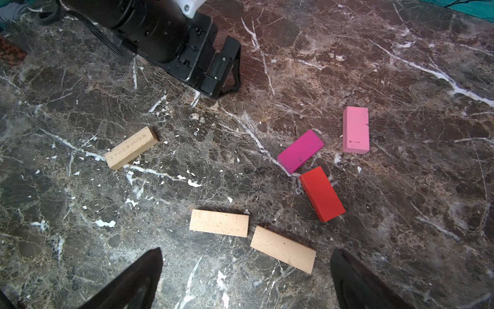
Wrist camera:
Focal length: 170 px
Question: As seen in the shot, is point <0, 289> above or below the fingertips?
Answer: In the shot, point <0, 289> is below the fingertips.

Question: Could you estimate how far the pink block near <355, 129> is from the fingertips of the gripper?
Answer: roughly 22.8 centimetres

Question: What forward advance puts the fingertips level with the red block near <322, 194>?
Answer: Something like 11.7 centimetres.

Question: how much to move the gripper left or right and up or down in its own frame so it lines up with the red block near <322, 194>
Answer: The gripper should go 9.7 centimetres to the right and 4.8 centimetres down.

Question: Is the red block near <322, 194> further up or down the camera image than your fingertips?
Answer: The red block near <322, 194> is further up in the camera image.

